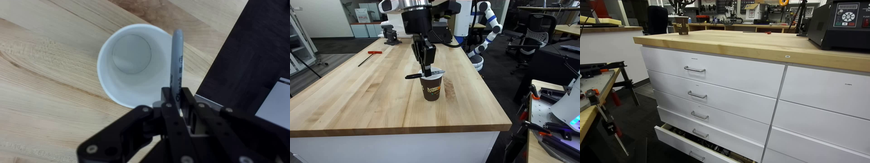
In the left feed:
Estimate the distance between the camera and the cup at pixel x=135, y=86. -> Roughly 9.3 in.
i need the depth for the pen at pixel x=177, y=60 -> Depth: 6.1 in.
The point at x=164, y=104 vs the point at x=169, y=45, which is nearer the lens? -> That would be the point at x=164, y=104.
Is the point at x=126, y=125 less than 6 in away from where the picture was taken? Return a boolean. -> true
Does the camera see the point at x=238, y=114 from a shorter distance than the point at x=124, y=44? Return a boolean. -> true
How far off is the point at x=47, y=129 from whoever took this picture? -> Roughly 11.1 in from the viewpoint.
